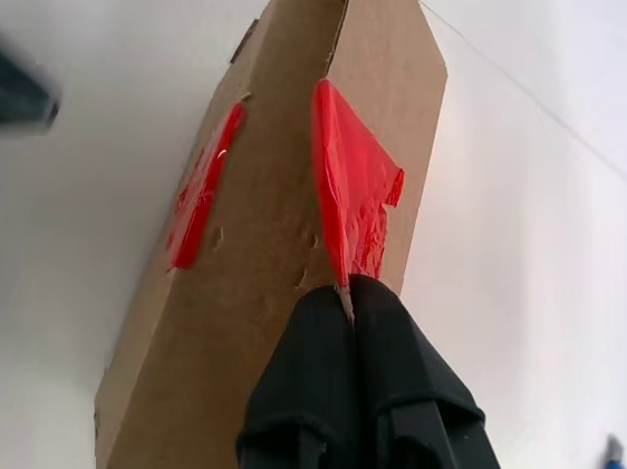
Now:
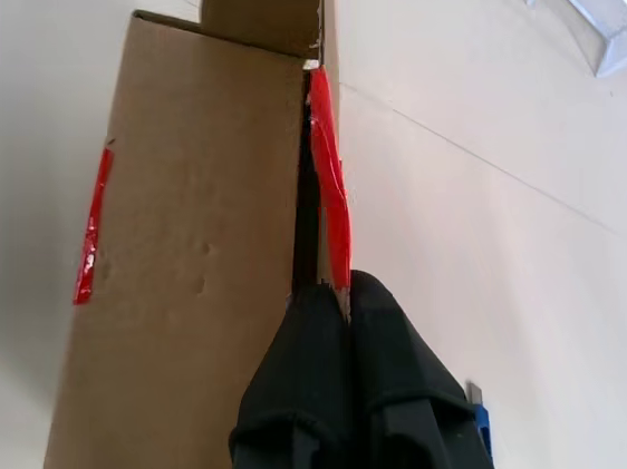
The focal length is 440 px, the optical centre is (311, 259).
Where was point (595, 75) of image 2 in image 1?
out of view
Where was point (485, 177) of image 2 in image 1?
out of view
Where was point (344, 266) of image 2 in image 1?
on the gripper
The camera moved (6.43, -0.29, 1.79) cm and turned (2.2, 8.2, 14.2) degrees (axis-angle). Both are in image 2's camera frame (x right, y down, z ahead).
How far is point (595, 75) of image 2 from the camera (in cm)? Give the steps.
Match in image 1: out of view, so can't triangulate
Depth ≈ 42.5 cm
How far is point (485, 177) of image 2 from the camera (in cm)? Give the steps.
Match in image 1: out of view, so can't triangulate
Depth ≈ 32.1 cm
